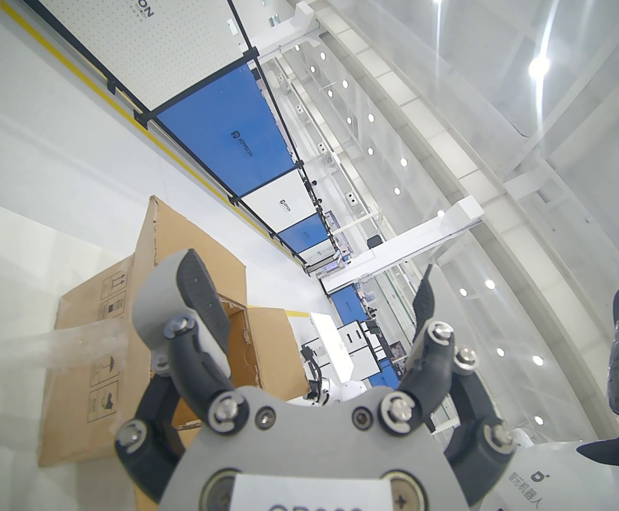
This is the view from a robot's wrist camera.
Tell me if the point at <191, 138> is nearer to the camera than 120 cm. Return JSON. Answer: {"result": false}
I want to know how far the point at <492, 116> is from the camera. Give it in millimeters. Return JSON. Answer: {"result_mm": 4709}
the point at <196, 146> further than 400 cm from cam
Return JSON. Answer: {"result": false}
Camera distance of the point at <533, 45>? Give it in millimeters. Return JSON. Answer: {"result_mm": 3358}
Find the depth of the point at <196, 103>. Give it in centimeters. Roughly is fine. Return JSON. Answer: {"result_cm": 198}
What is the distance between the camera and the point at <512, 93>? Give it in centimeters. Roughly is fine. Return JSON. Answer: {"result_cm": 413}
